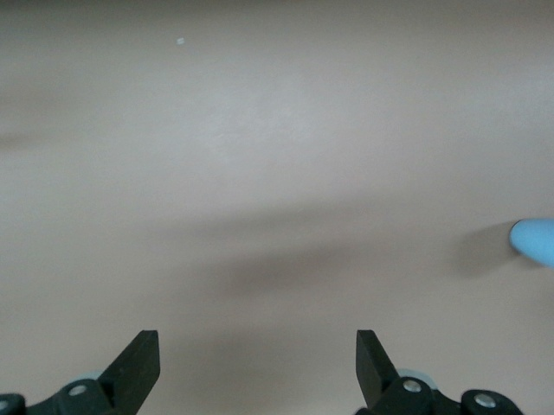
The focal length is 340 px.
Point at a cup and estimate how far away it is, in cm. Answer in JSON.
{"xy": [535, 240], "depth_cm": 50.1}
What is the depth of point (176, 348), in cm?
56.0
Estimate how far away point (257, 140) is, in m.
0.515
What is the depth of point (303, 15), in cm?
49.1
